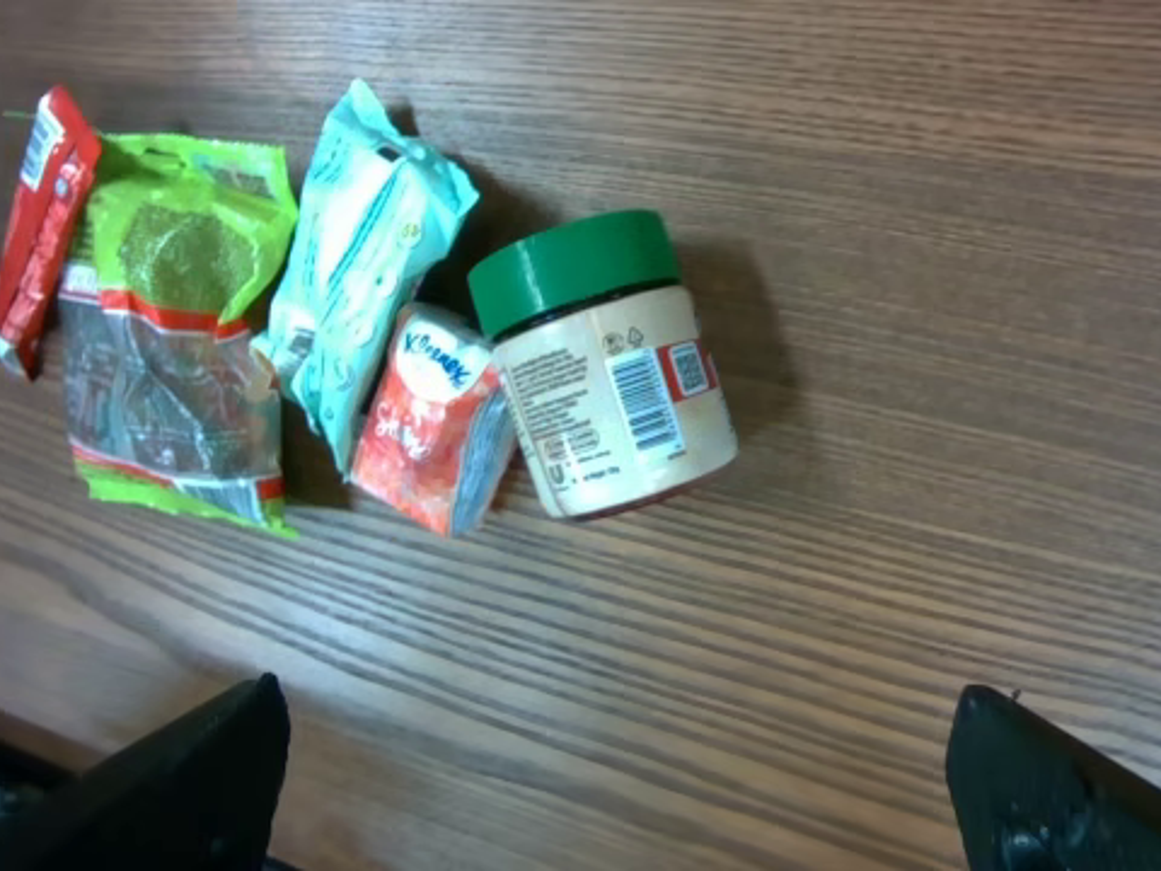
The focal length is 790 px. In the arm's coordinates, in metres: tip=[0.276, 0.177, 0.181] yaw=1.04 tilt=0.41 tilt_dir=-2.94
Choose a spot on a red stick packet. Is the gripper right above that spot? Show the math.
Red stick packet: pixel (61, 156)
Going straight down, the gripper lands at: (772, 467)
Error right in the picture ~ -0.278 m
Error up in the picture ~ 0.115 m
Picture right, in the arm's axes = (cos(yaw), sin(yaw)) = (cos(1.04), sin(1.04)) = (0.506, 0.862)
Picture up, in the arm's axes = (-sin(yaw), cos(yaw)) = (-0.862, 0.506)
Move = error right * picture right + error up * picture up = -0.278 * (0.506, 0.862) + 0.115 * (-0.862, 0.506) = (-0.240, -0.181) m
Target = tip + move = (0.276, 0.177) + (-0.240, -0.181) = (0.036, -0.004) m
Length of the move = sqrt((-0.240)**2 + (-0.181)**2) = 0.301 m
Lined up (within 0.02 m)? 0.301 >= 0.02, so no
